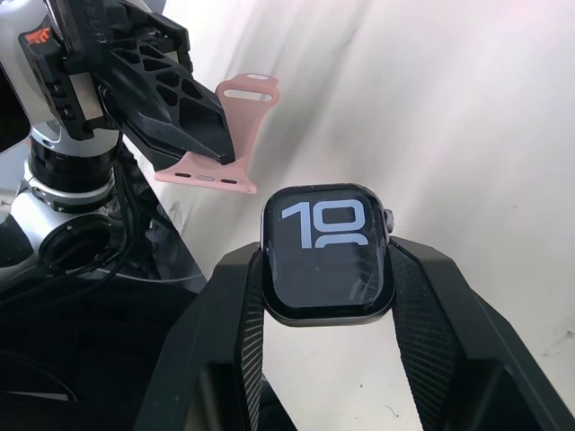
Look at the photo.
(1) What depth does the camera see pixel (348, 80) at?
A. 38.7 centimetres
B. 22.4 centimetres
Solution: B.
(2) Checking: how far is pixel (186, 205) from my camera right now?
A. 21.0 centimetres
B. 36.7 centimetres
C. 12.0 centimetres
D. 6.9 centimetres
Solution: B.
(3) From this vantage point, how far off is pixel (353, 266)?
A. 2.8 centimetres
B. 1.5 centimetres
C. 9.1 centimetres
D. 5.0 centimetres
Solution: C.
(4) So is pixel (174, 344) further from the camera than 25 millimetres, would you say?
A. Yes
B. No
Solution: A.
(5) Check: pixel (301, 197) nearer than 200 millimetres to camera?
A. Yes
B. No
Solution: A.
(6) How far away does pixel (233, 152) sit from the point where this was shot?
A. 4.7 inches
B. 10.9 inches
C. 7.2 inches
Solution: A.
